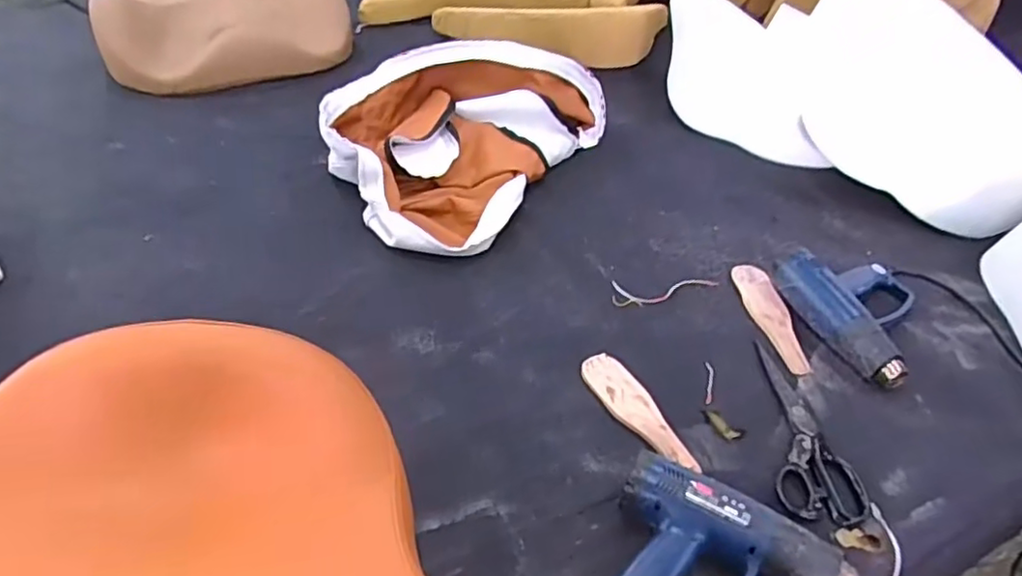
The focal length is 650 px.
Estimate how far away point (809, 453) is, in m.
0.809
